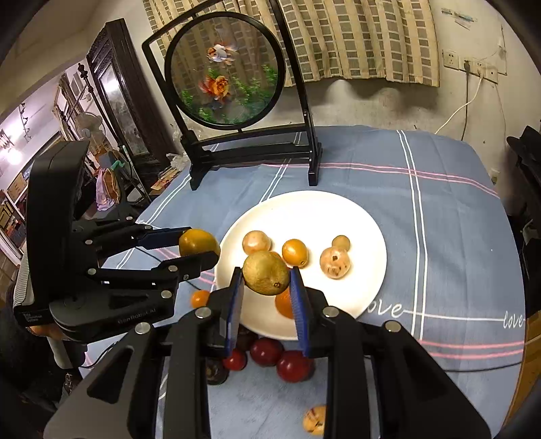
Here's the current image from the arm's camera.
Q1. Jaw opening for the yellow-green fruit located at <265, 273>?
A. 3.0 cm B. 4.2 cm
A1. A.

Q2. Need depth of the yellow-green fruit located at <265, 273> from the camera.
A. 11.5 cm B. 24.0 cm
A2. A.

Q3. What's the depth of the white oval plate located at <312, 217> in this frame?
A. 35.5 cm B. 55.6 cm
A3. A.

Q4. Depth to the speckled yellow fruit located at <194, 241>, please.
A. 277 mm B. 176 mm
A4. B.

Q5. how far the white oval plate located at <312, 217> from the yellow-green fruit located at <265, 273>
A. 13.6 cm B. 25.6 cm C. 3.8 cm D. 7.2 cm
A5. B.

